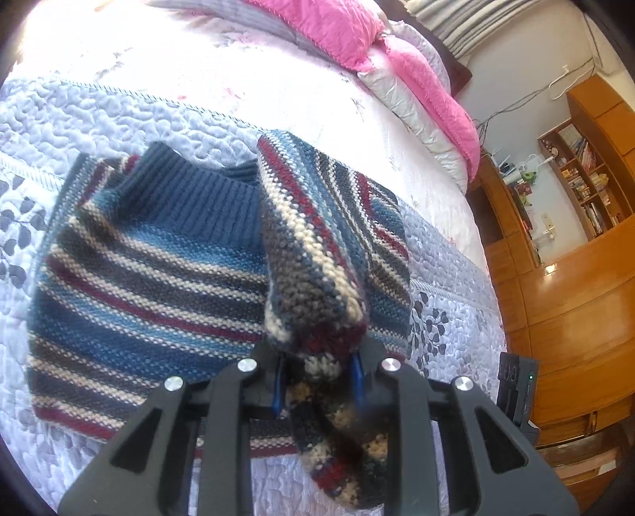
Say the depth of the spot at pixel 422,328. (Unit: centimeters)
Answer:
36.0
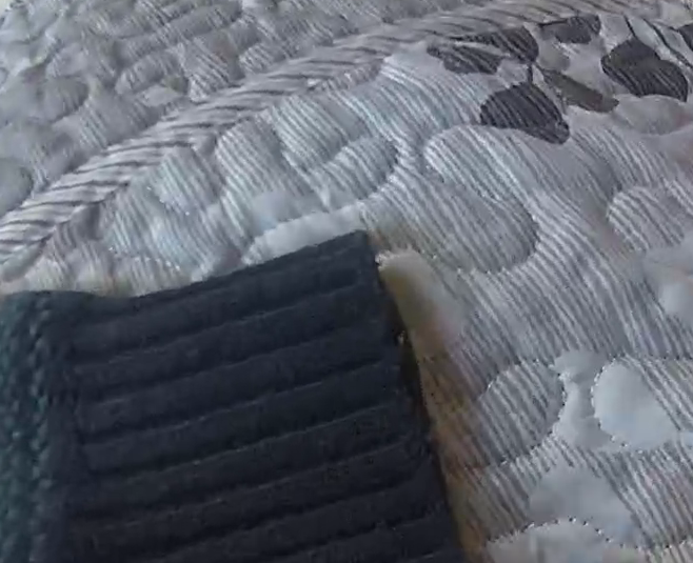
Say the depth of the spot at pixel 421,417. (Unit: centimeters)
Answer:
11.3
